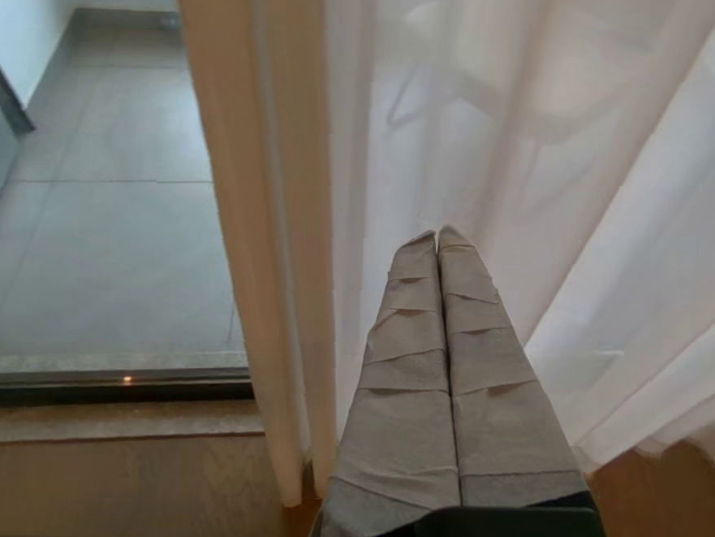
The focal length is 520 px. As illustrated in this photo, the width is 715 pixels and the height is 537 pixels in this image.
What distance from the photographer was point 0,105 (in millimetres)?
1582

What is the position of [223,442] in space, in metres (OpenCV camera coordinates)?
(-0.296, 0.393, 1.207)

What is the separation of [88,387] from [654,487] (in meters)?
1.30

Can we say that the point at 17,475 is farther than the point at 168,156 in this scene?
No

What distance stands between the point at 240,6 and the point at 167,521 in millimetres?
1105

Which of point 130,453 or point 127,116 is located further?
point 127,116

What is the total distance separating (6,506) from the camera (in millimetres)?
1130

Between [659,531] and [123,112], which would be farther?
[123,112]

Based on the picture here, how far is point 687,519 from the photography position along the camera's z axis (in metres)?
1.12

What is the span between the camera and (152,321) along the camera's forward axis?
1388 mm

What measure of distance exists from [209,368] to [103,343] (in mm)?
292

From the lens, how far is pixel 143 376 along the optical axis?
1252mm

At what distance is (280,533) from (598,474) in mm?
712

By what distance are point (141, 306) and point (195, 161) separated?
0.52 metres

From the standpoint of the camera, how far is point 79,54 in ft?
6.42

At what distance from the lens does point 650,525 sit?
111.0cm

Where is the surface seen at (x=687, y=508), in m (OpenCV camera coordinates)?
(0.751, 0.545, 1.129)

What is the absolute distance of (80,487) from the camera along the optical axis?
1.15 meters

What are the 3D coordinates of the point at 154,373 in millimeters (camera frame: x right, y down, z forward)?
(-469, 247, 1267)

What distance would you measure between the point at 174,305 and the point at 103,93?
90.3 centimetres

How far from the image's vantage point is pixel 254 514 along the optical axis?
1119mm
